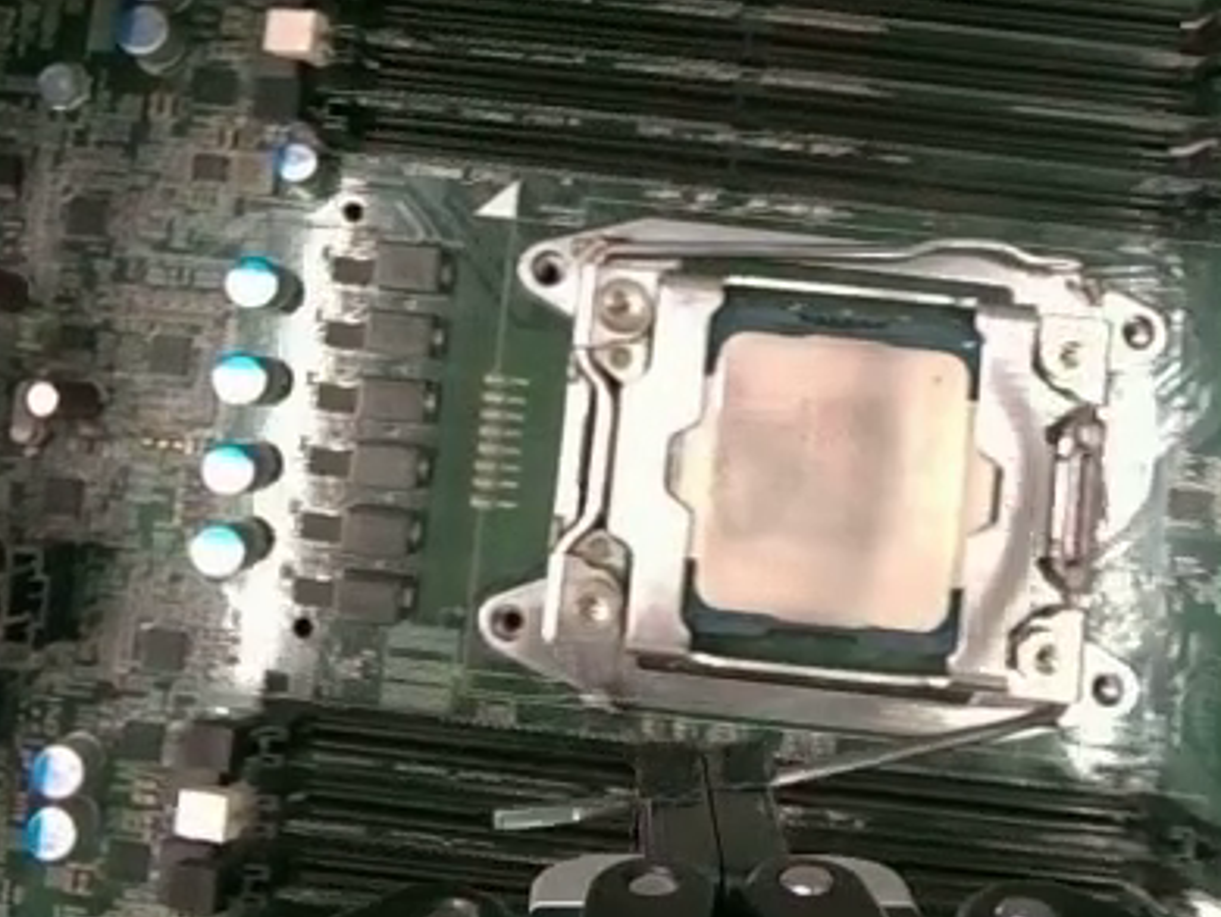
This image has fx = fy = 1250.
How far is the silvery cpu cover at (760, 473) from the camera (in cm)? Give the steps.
Physical size ≈ 8.5 cm
Edge pixels: (566, 453), (1114, 510)
Size in pixels = √((1114 - 566)² + (510 - 453)²) = 551 px
Depth = focal length · physical size / size in pixels = 1250 · 8.5 / 551 = 19.3 cm
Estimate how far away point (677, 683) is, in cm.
19.2
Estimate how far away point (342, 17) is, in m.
0.191
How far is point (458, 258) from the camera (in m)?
0.198
